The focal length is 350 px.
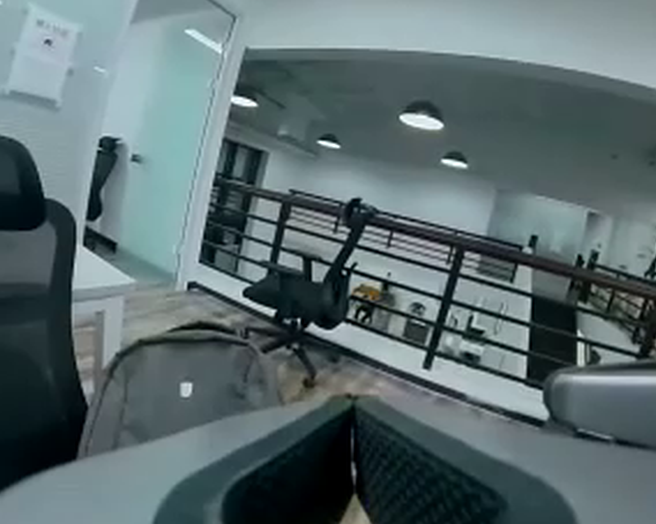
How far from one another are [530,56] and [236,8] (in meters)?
2.284

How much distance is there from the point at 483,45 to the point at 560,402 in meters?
2.388

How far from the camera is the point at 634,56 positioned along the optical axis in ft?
4.674

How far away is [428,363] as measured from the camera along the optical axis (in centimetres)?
229.9

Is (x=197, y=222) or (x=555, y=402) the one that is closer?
(x=555, y=402)

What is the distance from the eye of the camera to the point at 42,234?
59.7cm

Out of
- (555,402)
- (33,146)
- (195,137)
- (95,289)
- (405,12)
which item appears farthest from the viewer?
(195,137)

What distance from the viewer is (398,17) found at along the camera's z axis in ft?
6.788

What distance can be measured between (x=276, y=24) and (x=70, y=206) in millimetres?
2120

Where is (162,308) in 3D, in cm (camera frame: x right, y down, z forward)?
(-120.9, 35.2, 246.0)

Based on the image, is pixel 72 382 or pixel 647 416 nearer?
pixel 647 416

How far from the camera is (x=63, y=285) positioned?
2.052 ft

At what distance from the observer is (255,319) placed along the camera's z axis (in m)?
2.680

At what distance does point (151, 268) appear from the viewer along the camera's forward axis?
3.034 metres

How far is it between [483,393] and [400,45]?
241.2 centimetres

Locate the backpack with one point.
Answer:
[169, 391]

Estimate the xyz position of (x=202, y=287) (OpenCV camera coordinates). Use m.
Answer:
(-1.092, 0.230, 2.973)

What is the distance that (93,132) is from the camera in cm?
185.0
